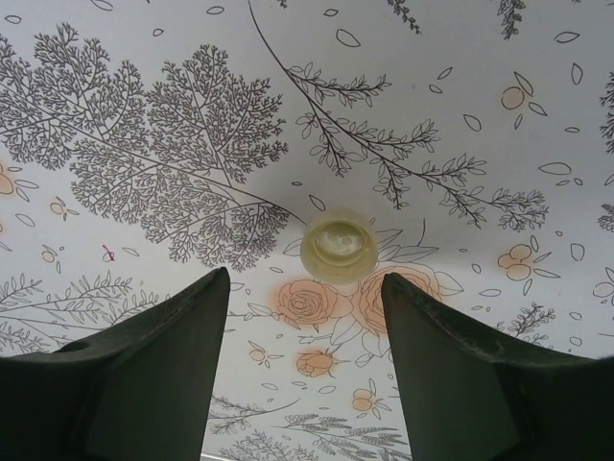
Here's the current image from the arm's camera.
(1) Which side would I find the loose cap at x=338, y=245 on relative to my fingers, left or right?
Solution: right
(2) how far do I still have to push forward to be even with the loose cap at x=338, y=245
Solution: around 15 millimeters
